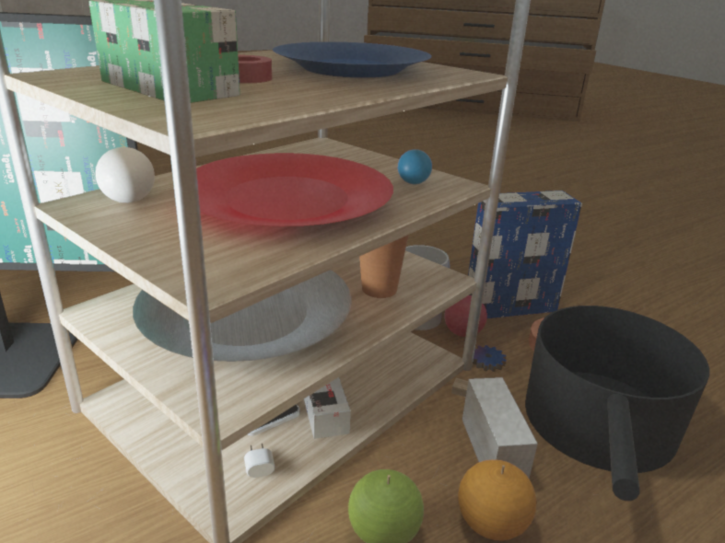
The distance between the lens and the block @ (497, 424) is 671 mm.
From the block @ (497, 424) to pixel (79, 321) it is 492 mm.
The nearer to the camera, of the plate @ (290, 189) and the box @ (140, 53), is the box.
The camera sees pixel (79, 321) at a depth of 677 mm.
The depth at pixel (514, 448) is 646 mm.
The actual distance between pixel (538, 415) and the box @ (140, 53) is close to 607 mm.
